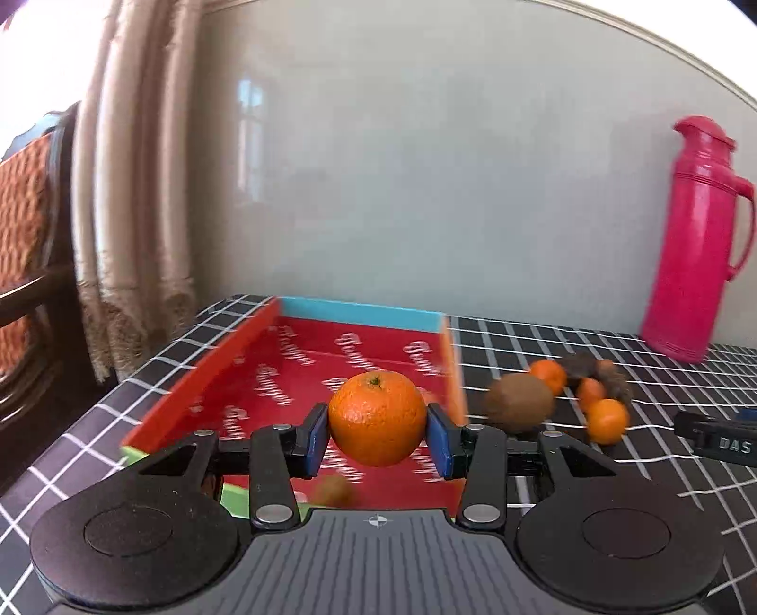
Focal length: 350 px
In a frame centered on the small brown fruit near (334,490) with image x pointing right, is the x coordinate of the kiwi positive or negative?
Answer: positive
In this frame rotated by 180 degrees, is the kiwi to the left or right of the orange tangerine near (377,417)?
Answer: left
